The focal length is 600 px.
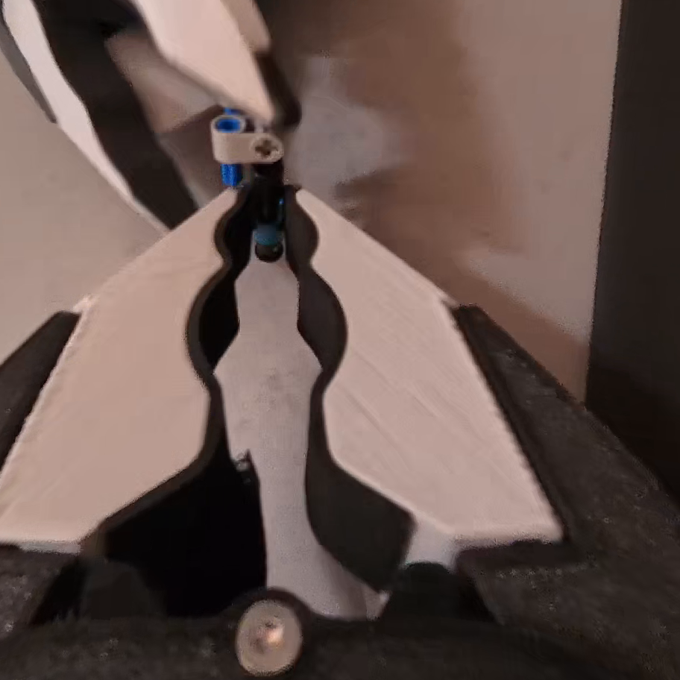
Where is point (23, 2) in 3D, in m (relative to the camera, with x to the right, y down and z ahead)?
(-0.088, -0.094, 0.145)

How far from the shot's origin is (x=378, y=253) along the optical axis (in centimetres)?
11.0

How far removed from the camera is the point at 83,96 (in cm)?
14.2

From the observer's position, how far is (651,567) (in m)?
0.069

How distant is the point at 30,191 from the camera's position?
21.1cm

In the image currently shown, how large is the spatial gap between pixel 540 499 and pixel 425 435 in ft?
0.047

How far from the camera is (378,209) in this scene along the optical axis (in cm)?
18.2

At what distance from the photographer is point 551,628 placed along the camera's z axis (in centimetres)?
6.3

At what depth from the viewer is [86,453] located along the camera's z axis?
7.2 centimetres

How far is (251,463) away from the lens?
169mm

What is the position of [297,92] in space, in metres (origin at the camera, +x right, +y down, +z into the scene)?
(-0.016, -0.089, 0.200)

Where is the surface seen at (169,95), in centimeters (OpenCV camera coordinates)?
(-5.0, -7.2, 16.0)

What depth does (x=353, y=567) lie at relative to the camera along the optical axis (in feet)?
0.271
